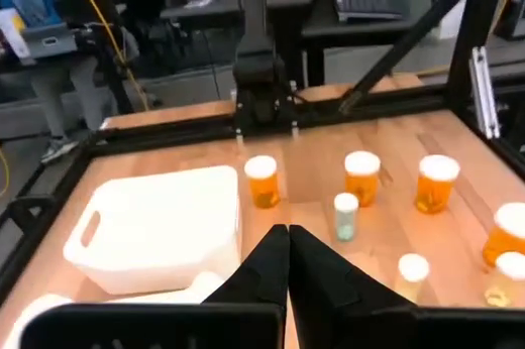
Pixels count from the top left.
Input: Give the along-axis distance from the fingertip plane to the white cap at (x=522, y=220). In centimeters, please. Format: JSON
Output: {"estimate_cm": 19.8}
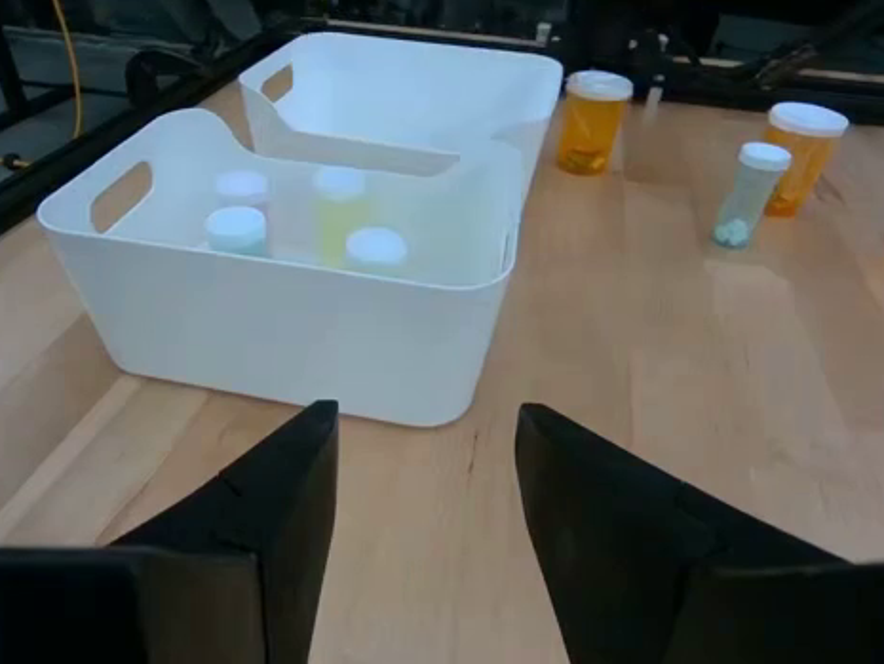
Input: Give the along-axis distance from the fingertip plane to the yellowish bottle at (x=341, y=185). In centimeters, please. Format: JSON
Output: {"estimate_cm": 22.2}
